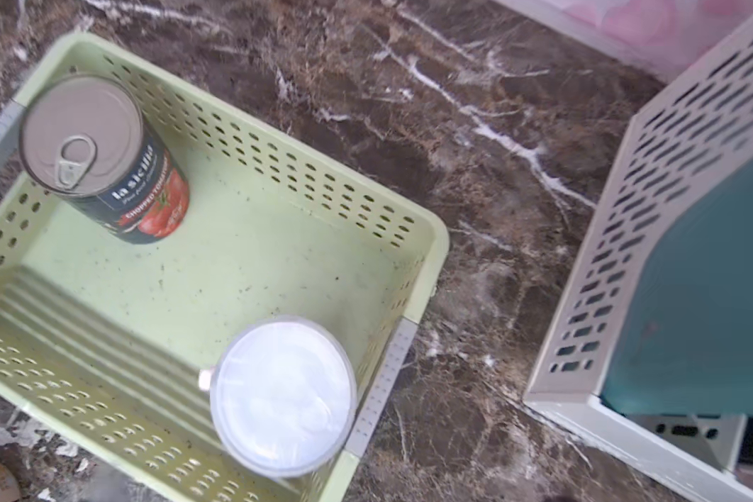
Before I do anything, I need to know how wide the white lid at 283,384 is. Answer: The physical width of the white lid at 283,384 comes out to 7 centimeters.
